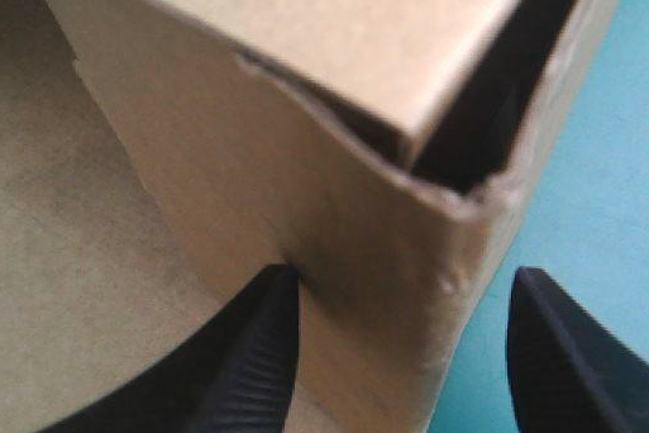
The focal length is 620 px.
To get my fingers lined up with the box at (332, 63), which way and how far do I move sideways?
Approximately 0.9 centimeters to the left.
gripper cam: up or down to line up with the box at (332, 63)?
Shift up, then it points at the box at (332, 63).
